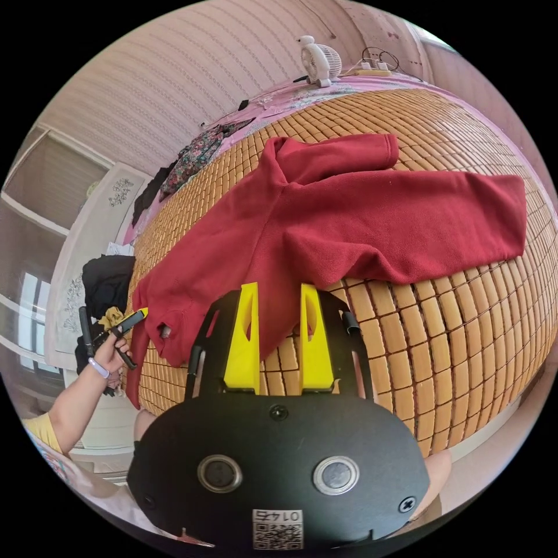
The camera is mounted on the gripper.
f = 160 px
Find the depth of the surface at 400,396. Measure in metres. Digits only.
0.108

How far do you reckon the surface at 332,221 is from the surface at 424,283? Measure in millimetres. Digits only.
119

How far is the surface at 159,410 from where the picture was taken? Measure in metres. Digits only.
0.268

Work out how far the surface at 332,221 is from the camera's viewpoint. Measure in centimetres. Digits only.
16.7

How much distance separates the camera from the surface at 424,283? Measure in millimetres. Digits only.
127

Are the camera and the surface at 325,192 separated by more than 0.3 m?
No.

